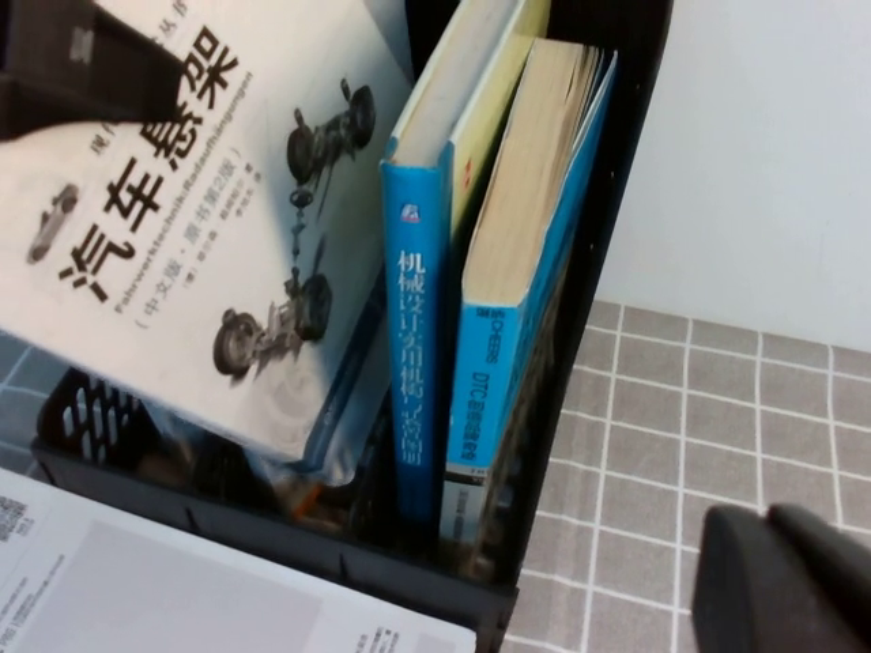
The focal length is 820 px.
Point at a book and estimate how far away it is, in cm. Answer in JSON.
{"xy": [527, 221], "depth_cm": 31.0}
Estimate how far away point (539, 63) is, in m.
0.375
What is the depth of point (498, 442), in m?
0.384
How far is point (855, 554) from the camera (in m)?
0.098
